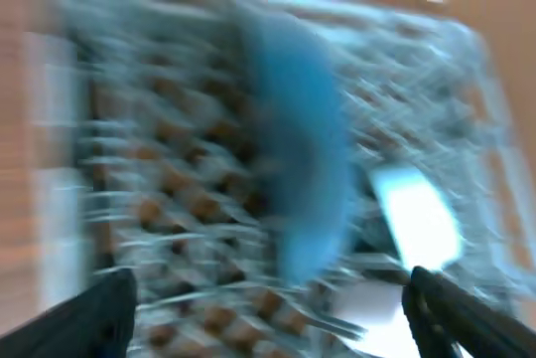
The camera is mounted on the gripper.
Q1. If the goal is alignment with the rack at pixel (149, 199), is the correct sideways move for the gripper right or left?
a. right b. left
A1. b

Q2. Would the blurred blue plate at pixel (292, 149) be too far for the gripper if its fingertips can move just 0.4 meters?
a. Yes b. No
A2. b

Q3. Would a 0.09 meters forward shift leave the gripper's fingertips beyond the rack at pixel (149, 199)?
a. Yes b. No
A3. b

